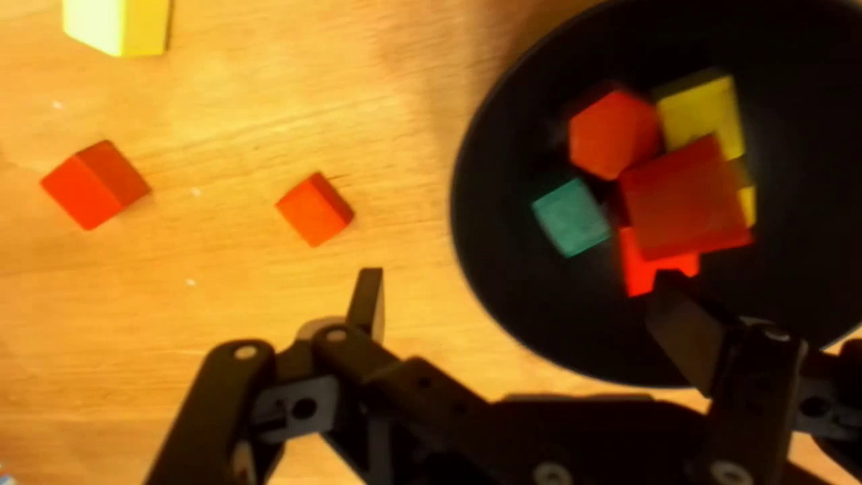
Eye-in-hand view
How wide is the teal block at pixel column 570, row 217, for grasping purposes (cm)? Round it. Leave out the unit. 3
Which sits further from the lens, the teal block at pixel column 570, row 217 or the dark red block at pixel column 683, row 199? teal block
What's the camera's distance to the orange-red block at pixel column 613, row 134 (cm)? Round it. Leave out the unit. 21
